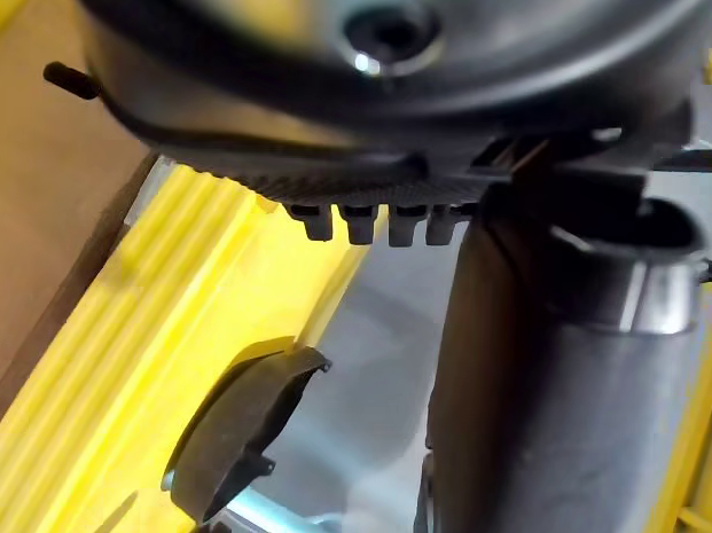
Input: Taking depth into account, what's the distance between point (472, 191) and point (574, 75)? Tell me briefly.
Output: Around 1.1 inches, point to point.
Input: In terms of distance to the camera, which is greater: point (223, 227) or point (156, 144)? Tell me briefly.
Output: point (223, 227)
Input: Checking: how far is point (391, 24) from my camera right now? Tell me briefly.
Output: Around 1.6 inches.
